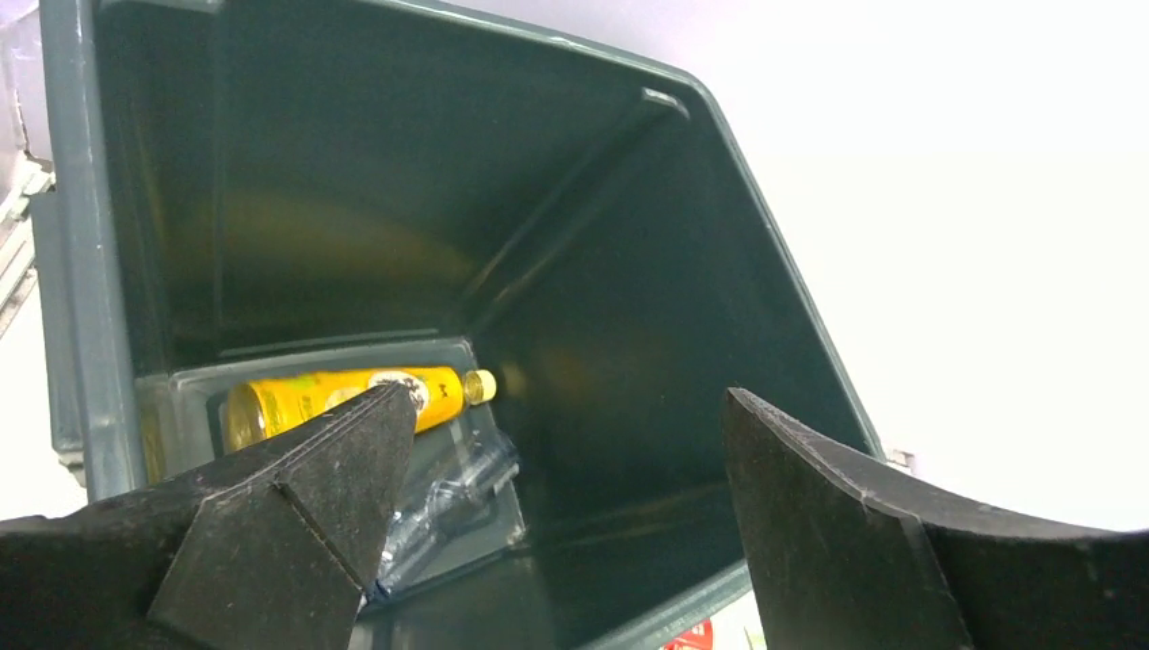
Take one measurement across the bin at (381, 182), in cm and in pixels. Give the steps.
Physical span ≈ 31.6 cm
Edge pixels: (54, 324), (820, 324)
Span in pixels = 820 - 54 = 766 px
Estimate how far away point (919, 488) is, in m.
0.084
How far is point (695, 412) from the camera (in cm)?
38.2
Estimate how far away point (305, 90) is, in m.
0.270
